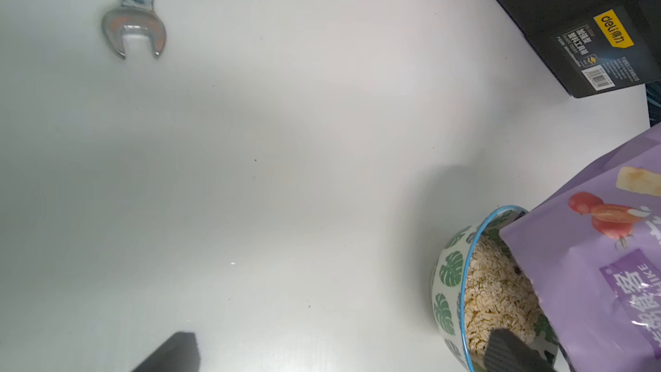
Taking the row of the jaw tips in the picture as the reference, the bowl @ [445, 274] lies above it.
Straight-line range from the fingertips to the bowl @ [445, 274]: 13.4 cm.
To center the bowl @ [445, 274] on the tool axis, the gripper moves 7.0 cm to the right and 6.7 cm down.
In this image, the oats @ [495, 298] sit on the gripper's right.
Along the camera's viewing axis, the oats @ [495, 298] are 23.0 cm out.
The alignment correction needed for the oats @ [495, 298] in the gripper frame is 11.3 cm to the right and 9.8 cm down.
